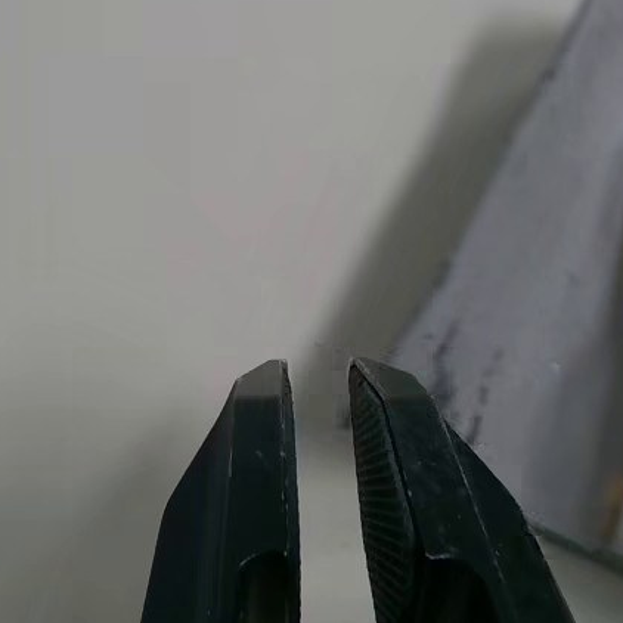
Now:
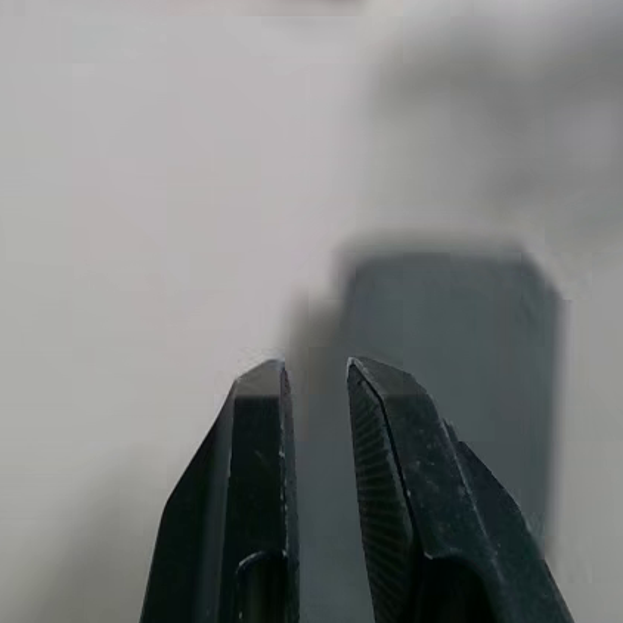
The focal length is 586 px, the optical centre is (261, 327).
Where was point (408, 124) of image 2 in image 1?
out of view
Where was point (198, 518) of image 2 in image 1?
on the gripper
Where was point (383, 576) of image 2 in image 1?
on the gripper
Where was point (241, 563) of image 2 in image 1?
on the gripper
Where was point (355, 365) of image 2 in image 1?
on the gripper
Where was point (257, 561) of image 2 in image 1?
on the gripper
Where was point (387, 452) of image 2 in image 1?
on the gripper
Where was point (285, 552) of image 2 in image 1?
on the gripper
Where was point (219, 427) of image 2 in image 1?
on the gripper
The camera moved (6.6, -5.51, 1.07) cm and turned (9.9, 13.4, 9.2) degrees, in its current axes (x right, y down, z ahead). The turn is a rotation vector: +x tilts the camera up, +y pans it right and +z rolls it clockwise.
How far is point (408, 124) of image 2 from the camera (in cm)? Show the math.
Match in image 1: out of view, so can't triangulate
Estimated depth ≈ 21.4 cm
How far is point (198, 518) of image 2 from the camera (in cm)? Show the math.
Match in image 1: it moves with the camera, so can't triangulate
Estimated depth ≈ 6.4 cm
